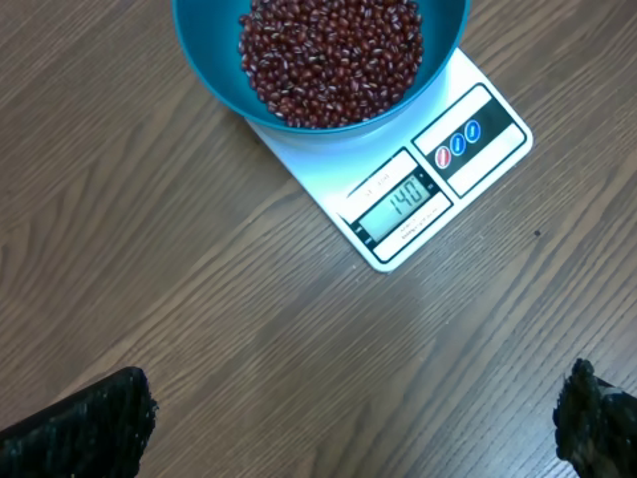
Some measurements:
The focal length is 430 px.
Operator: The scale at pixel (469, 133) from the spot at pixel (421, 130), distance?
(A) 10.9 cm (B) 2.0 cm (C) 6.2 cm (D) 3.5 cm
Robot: (D) 3.5 cm
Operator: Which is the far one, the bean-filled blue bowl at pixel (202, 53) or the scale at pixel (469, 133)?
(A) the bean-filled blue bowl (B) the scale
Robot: (B) the scale
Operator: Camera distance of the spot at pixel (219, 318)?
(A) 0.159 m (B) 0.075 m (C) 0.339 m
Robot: (C) 0.339 m
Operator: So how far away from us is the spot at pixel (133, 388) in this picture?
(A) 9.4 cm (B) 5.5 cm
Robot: (A) 9.4 cm
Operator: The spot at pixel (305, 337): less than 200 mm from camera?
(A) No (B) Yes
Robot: (A) No
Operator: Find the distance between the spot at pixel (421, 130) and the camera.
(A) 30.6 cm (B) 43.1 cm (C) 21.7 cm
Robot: (A) 30.6 cm
